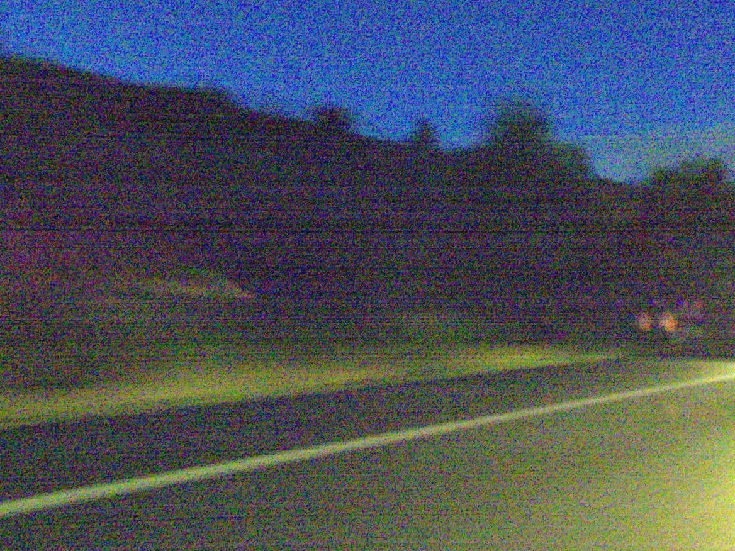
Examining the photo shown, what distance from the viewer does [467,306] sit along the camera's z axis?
57.4ft

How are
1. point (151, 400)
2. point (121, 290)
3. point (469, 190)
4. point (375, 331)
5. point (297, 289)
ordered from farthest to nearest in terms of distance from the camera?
point (469, 190)
point (297, 289)
point (375, 331)
point (121, 290)
point (151, 400)

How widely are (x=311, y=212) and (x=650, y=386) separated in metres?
13.4

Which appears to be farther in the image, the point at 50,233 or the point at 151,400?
the point at 50,233

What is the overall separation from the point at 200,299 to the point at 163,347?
8.01 feet

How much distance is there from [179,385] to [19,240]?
7399mm

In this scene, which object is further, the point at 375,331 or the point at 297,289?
the point at 297,289

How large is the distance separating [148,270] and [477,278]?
9.80 meters

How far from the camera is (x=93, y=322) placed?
1184 cm

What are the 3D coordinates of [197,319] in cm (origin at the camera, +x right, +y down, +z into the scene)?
(-343, 87, 1330)

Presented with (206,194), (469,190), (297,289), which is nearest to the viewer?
(297,289)

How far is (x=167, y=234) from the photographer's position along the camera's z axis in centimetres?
1665

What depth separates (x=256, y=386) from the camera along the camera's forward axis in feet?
32.3

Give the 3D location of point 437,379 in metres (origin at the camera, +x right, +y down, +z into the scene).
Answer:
(1.13, 1.61, 9.96)

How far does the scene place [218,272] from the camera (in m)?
15.8

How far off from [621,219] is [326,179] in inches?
540

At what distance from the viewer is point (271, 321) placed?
14.0 metres

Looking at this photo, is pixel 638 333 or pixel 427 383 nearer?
pixel 427 383

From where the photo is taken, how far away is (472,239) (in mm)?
22968

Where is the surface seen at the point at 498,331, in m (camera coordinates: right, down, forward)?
(3.47, 1.43, 16.21)

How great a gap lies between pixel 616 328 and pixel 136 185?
15137mm

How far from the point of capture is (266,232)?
1844 cm

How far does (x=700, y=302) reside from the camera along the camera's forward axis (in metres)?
24.7
